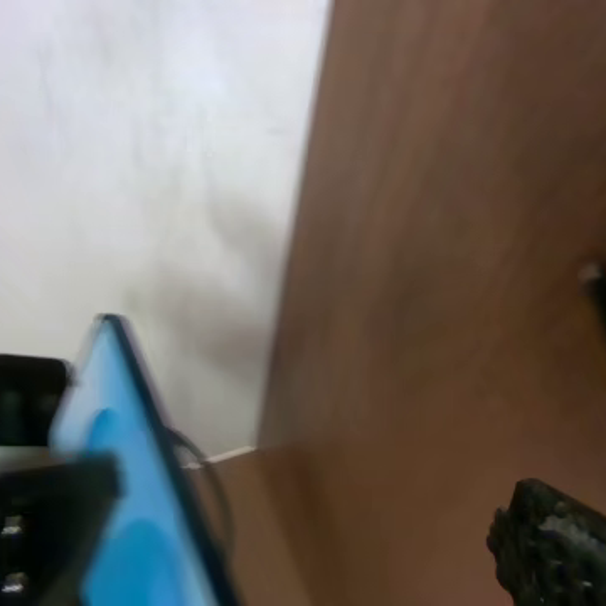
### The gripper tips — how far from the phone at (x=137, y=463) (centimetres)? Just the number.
9.4

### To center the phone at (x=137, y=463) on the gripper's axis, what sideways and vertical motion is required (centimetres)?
3.7 to the left, 5.2 down

